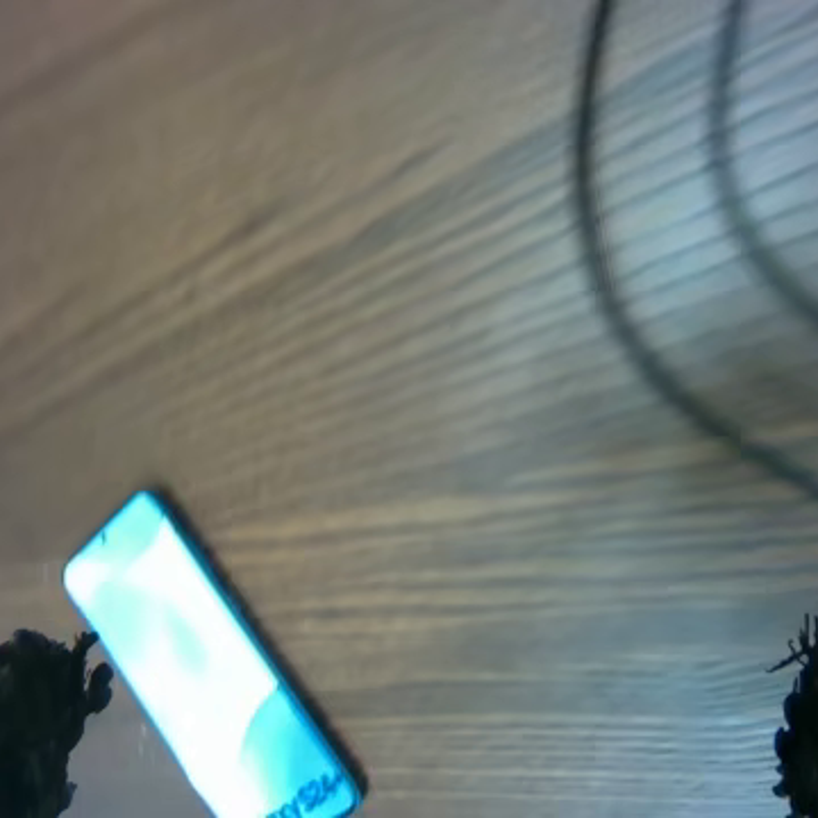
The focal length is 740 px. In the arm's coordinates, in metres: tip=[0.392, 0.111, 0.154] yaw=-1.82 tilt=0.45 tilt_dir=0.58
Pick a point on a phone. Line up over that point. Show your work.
Phone: at (264, 769)
Going straight down, the gripper lands at: (610, 453)
Gap right in the picture ≈ -0.136 m
Gap up in the picture ≈ -0.143 m
Picture right, in the arm's axes = (cos(yaw), sin(yaw)) = (cos(-1.82), sin(-1.82)) = (-0.247, -0.969)
Picture up, in the arm's axes = (-sin(yaw), cos(yaw)) = (0.969, -0.247)
Move = gap right * picture right + gap up * picture up = -0.136 * (-0.247, -0.969) + (-0.143) * (0.969, -0.247) = (-0.105, 0.167) m
Goal = tip + move = (0.392, 0.111) + (-0.105, 0.167) = (0.287, 0.278) m
Distance to move = sqrt((-0.105)^2 + 0.167^2) = 0.197 m
Lined up to begin with (within 0.02 m)? 0.197 >= 0.02, so no
